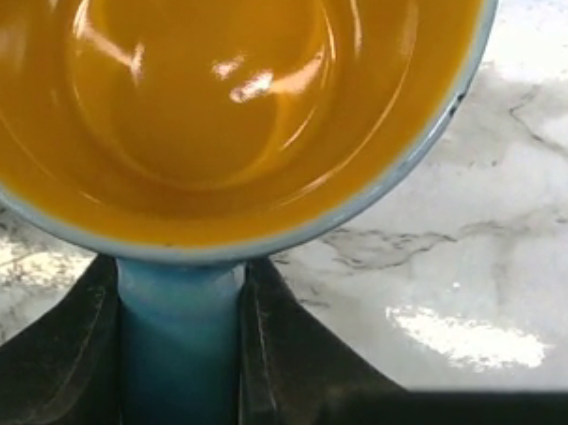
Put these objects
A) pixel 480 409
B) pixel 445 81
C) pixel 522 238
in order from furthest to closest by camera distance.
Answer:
1. pixel 522 238
2. pixel 445 81
3. pixel 480 409

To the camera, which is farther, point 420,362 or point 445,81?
point 420,362

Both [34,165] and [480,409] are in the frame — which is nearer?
[480,409]

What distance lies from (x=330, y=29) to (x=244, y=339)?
61 millimetres

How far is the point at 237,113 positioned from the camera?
140 millimetres

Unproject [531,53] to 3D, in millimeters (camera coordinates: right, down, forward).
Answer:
(70, -45, 212)

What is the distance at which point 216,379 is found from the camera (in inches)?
4.62

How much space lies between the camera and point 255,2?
0.14 metres

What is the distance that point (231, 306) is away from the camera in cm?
11.5

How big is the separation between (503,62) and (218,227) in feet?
0.46

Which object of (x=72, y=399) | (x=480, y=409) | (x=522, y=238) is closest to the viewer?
(x=480, y=409)

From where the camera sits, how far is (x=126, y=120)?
0.458 feet

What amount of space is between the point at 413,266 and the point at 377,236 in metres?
0.01

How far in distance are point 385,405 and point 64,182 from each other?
0.08m

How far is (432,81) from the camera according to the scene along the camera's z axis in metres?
0.10

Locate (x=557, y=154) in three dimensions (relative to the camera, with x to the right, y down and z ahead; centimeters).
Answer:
(7.7, -1.7, 21.6)

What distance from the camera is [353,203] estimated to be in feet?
0.32

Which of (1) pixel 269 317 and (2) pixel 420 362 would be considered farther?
(2) pixel 420 362

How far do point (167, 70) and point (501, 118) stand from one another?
113mm

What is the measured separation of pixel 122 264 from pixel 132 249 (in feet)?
0.07

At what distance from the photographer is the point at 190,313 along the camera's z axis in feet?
0.37

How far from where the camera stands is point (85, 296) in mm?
111

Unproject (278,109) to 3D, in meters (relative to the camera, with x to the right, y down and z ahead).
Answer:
(-0.001, -0.020, 0.140)
